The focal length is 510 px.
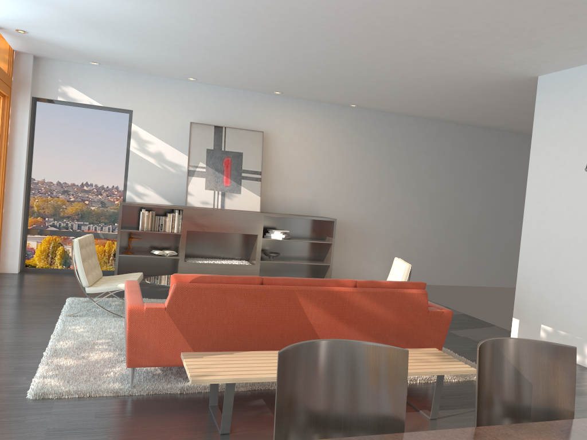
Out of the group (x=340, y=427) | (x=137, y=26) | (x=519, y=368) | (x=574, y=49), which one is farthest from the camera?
(x=137, y=26)

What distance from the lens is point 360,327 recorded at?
399 cm

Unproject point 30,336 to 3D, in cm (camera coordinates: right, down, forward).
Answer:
(-236, 108, 457)

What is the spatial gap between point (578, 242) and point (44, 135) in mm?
7203

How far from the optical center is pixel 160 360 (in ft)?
11.6

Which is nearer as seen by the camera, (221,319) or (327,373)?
(327,373)

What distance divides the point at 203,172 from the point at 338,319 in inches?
185

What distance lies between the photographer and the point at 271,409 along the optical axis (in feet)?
11.3

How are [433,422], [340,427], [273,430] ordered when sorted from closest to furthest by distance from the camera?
[340,427]
[273,430]
[433,422]

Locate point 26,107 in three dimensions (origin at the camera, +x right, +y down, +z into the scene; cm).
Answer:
(-382, -155, 726)

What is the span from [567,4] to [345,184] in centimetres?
540

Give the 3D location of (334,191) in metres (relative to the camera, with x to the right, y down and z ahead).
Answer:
(0.73, -0.44, 9.06)

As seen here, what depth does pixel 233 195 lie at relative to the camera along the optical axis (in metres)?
8.13

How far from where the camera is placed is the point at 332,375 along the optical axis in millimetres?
1778

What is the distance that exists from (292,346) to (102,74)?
7.14 meters

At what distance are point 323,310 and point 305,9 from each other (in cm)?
267

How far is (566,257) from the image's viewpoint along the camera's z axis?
18.0 feet

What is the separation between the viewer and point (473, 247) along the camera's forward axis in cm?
1013

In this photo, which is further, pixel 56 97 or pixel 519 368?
pixel 56 97

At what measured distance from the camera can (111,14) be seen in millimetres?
5171

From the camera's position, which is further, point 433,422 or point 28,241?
point 28,241

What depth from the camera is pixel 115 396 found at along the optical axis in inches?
136

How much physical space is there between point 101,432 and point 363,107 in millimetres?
7216
